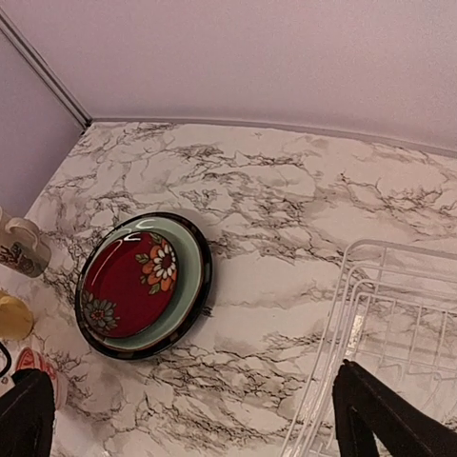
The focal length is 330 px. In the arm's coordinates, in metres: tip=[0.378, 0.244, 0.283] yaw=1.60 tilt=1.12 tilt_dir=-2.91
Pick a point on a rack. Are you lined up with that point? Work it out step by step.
Rack: pixel (415, 314)
Spot straight below the gripper: (292, 412)
Error right in the image ≈ 0.153 m
Error up in the image ≈ 0.077 m
Image right, in the arm's axes = (cos(yaw), sin(yaw)) = (cos(1.60), sin(1.60)) = (-0.029, 1.000)
Image up, in the arm's axes = (-sin(yaw), cos(yaw)) = (-1.000, -0.029)
Move = error right × image right + error up × image up = 0.153 × (-0.029, 1.000) + 0.077 × (-1.000, -0.029) = (-0.081, 0.151) m
Target = tip + move = (0.378, 0.244) + (-0.081, 0.151) = (0.297, 0.395) m
Length of the move = √((-0.081)² + 0.151²) = 0.171 m
Lined up (within 0.02 m)? 0.171 ≥ 0.02, so no
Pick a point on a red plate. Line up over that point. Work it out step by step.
Red plate: pixel (131, 278)
Spot straight below the gripper: (292, 412)
Error right in the image ≈ -0.191 m
Error up in the image ≈ 0.193 m
Image right, in the arm's axes = (cos(yaw), sin(yaw)) = (cos(1.60), sin(1.60)) = (-0.029, 1.000)
Image up, in the arm's axes = (-sin(yaw), cos(yaw)) = (-1.000, -0.029)
Move = error right × image right + error up × image up = -0.191 × (-0.029, 1.000) + 0.193 × (-1.000, -0.029) = (-0.187, -0.197) m
Target = tip + move = (0.378, 0.244) + (-0.187, -0.197) = (0.191, 0.047) m
Length of the move = √((-0.187)² + (-0.197)²) = 0.272 m
Lined up already (within 0.02 m)? 0.272 ≥ 0.02, so no
